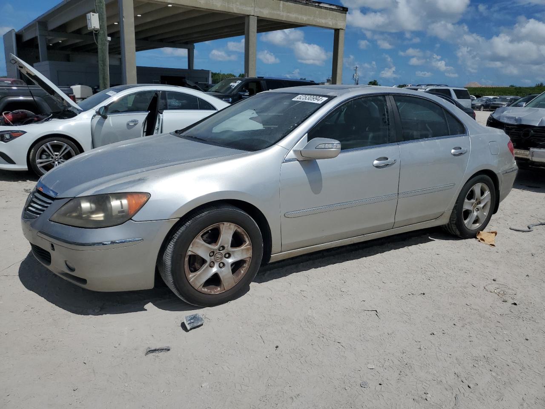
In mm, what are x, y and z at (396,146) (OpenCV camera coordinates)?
(1092, -508, 4145)

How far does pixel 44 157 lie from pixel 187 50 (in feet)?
106

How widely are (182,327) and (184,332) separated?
0.07 m

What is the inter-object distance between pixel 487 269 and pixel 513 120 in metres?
4.92

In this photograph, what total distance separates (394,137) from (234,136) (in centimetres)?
142

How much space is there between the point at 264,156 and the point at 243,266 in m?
0.82

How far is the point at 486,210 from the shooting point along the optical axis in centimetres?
503

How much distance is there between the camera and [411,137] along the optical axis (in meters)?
4.30

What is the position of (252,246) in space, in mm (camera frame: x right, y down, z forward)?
(-147, 307, 3418)

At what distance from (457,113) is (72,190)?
145 inches

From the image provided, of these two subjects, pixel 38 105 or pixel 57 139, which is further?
pixel 38 105

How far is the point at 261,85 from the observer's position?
1527 cm

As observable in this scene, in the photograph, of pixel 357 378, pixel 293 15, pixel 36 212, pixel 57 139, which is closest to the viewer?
pixel 357 378

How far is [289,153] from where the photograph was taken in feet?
11.6

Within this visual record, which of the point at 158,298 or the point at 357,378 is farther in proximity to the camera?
the point at 158,298

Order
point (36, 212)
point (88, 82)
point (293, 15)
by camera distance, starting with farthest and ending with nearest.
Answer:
point (88, 82)
point (293, 15)
point (36, 212)

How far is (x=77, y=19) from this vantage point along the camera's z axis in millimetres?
27562

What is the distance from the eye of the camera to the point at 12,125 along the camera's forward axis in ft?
24.1

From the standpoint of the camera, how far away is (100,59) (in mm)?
11742

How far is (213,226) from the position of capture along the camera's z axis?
3.21 metres

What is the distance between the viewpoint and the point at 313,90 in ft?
14.2

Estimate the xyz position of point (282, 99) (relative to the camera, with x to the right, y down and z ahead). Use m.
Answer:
(0.09, -0.95, 4.29)

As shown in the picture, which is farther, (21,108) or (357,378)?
(21,108)
